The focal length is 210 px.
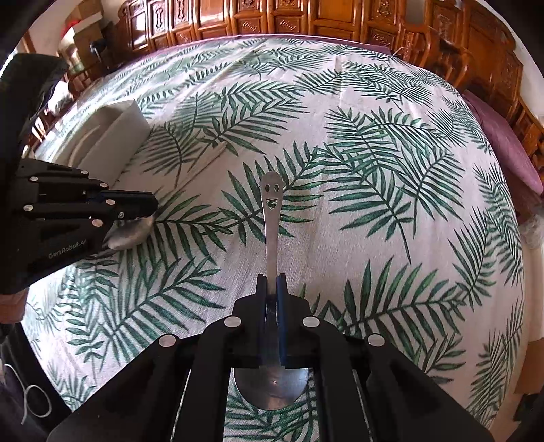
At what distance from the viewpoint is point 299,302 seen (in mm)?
95

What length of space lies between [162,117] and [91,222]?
220 mm

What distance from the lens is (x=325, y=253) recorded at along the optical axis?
0.463 feet

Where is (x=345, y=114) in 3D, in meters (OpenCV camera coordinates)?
(0.087, -0.134, 0.205)

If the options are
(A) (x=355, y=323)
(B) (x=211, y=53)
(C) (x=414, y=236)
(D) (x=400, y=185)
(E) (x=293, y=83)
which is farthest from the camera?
(B) (x=211, y=53)

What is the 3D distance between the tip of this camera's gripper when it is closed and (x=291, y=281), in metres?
0.014

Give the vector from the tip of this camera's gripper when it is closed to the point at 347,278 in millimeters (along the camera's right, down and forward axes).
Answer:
(51, -3, 3)

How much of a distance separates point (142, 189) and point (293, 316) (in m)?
0.187

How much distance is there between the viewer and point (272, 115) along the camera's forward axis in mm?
209

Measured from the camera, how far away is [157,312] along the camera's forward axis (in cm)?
13.0

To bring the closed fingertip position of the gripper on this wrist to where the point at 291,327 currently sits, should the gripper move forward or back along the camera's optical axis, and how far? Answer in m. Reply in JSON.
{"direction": "back", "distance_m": 0.052}

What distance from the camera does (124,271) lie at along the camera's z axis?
0.146 metres

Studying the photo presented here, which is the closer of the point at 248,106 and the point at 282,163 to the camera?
the point at 282,163

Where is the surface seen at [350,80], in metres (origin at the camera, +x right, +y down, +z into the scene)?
(0.123, -0.230, 0.246)

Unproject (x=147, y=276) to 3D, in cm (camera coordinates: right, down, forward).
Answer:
(-9.8, 3.8, 14.3)

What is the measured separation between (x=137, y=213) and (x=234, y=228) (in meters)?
0.077

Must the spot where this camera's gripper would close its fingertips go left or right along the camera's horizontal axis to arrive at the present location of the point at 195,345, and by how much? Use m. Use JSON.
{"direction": "left", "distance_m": 0.031}

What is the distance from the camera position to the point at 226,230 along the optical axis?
0.506 ft

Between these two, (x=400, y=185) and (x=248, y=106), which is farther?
(x=248, y=106)

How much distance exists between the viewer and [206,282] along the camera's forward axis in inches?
5.45

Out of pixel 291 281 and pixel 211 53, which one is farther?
pixel 211 53

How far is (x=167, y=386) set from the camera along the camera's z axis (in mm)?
44

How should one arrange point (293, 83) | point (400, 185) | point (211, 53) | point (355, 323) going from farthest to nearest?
point (211, 53)
point (293, 83)
point (400, 185)
point (355, 323)

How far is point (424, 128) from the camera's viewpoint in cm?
19.4

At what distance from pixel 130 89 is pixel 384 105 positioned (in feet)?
1.729

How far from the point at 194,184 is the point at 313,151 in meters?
0.111
